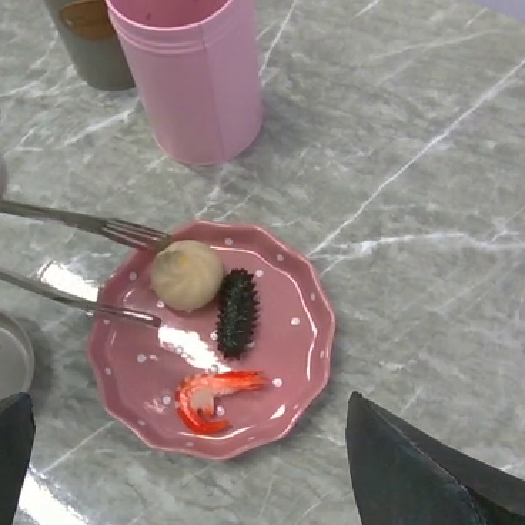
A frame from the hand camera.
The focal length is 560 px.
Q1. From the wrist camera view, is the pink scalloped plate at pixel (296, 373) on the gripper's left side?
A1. No

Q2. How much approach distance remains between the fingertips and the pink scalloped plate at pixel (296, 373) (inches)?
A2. 7.0in

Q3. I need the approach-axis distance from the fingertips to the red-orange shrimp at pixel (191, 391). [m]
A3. 0.167m

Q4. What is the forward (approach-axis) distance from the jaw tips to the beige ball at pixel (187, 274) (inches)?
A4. 9.4in

